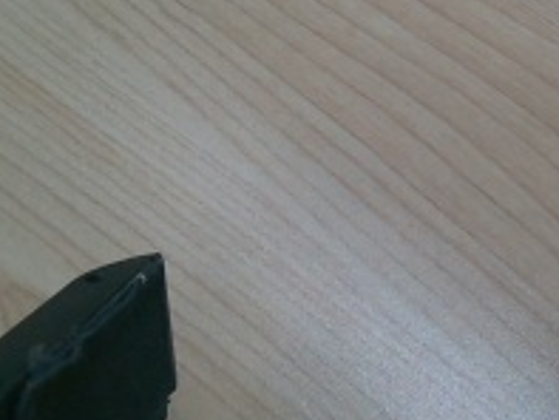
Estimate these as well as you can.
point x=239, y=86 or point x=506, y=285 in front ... Point x=506, y=285
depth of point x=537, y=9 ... 16.0 centimeters
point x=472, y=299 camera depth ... 12.1 centimeters
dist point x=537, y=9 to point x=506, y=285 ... 8.3 centimeters
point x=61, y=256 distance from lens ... 13.6 centimeters
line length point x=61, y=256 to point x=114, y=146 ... 2.9 centimeters
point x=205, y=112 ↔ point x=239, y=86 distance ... 1.1 centimeters
